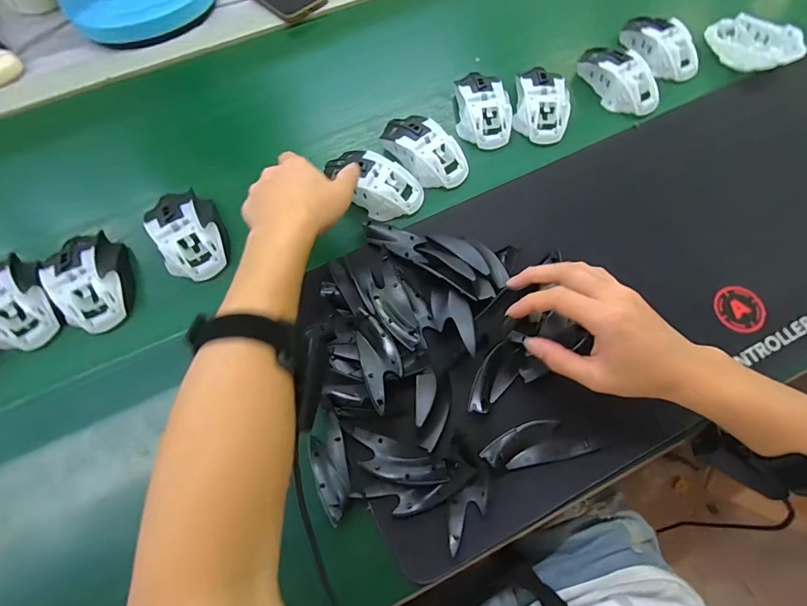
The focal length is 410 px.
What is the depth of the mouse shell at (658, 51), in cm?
52.2
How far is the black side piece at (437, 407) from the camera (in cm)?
35.8
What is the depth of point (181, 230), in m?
0.416
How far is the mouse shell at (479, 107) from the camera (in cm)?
48.9
